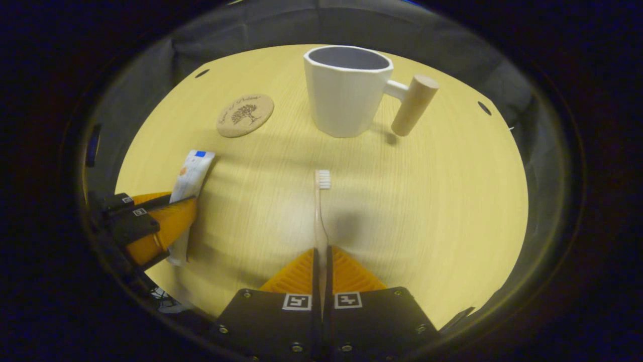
### How far is the desktop seen at [427, 201] from where the picture was taken?
15.5 cm

### What's the distance from my viewpoint to the toothbrush seen at [321, 235]?
14.9 cm

### I'd like to know how much farther pixel [415, 279] is than the cup seen at [346, 90] from where the camera is.
2.3 cm

### Guess how far pixel [455, 196] is from the lens.
15.4 cm

